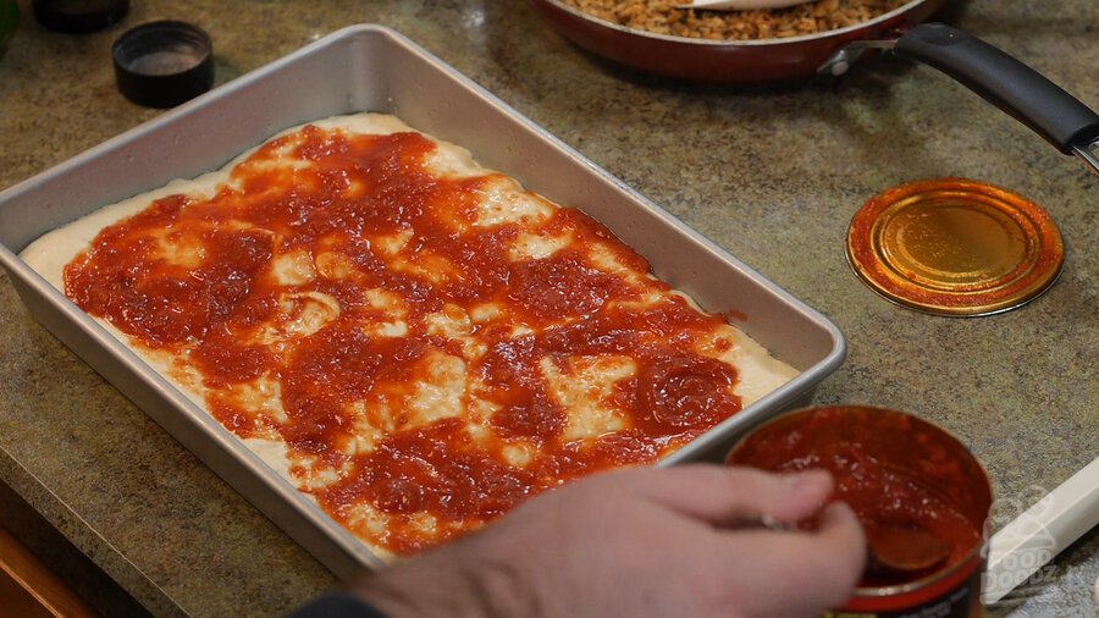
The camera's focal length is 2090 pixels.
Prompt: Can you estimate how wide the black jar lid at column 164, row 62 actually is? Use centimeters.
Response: 4.9 cm

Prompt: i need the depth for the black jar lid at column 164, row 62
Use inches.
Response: 41.5 in

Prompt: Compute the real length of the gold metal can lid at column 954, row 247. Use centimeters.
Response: 9.9 cm

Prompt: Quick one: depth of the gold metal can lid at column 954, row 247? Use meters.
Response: 0.956 m

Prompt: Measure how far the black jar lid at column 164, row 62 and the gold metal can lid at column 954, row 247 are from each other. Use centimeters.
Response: 40.4 cm

